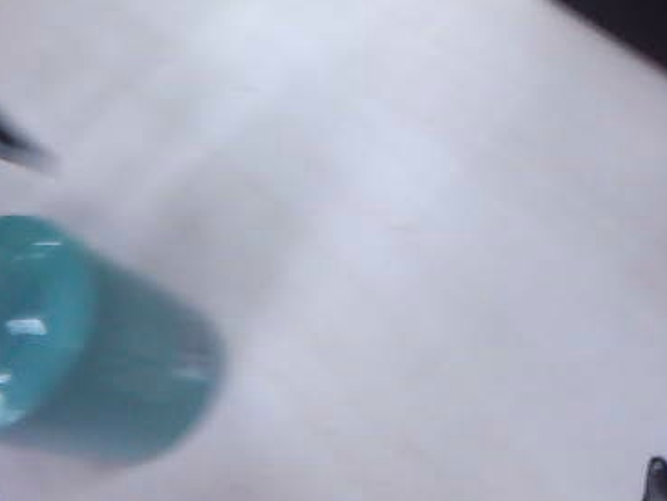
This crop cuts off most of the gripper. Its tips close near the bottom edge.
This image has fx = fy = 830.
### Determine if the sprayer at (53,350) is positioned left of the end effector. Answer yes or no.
yes

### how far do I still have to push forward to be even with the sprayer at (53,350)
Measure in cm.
6.2 cm

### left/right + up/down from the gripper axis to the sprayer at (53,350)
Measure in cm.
6.4 cm to the left; 4.3 cm down

